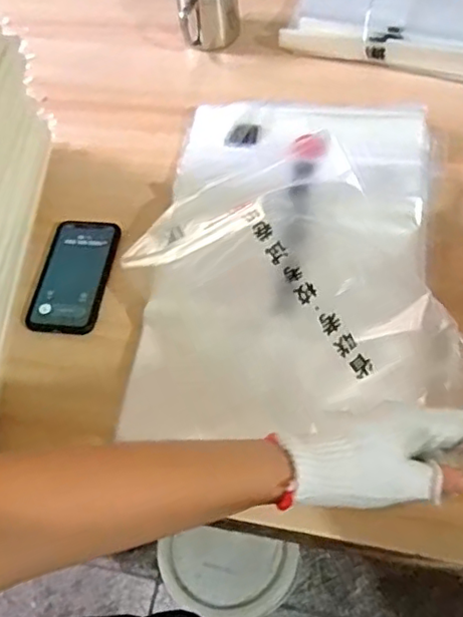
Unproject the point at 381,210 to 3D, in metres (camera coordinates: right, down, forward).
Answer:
(0.168, -0.110, 0.703)

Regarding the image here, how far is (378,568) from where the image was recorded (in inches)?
50.99

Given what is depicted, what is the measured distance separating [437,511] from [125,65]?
726 millimetres

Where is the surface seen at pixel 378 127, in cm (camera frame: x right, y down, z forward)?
(18.2, -22.3, 78.1)

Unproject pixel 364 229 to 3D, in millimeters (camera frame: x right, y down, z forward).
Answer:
(148, -88, 699)

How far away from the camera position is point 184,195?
0.75 metres

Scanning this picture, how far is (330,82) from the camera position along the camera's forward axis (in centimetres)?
86.1

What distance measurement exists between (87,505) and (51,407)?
28.4 centimetres

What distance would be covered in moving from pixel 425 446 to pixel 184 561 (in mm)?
837

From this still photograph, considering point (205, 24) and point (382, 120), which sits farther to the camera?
point (205, 24)

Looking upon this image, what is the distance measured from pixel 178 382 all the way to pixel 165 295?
94mm

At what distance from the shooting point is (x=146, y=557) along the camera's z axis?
1.34 metres

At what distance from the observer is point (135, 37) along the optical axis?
97.7 centimetres

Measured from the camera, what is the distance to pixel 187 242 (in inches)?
26.87

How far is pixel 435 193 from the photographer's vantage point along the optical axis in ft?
2.38

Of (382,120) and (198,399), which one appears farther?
(382,120)

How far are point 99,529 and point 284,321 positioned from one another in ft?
1.00

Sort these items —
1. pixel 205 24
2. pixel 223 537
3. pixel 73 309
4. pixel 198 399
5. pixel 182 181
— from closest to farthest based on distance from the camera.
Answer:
pixel 198 399 < pixel 73 309 < pixel 182 181 < pixel 205 24 < pixel 223 537

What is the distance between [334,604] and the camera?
1.26 meters

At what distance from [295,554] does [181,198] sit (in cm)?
68.0

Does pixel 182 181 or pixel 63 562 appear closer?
pixel 63 562

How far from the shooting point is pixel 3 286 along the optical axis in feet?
2.17

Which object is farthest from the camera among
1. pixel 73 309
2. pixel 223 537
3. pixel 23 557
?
pixel 223 537
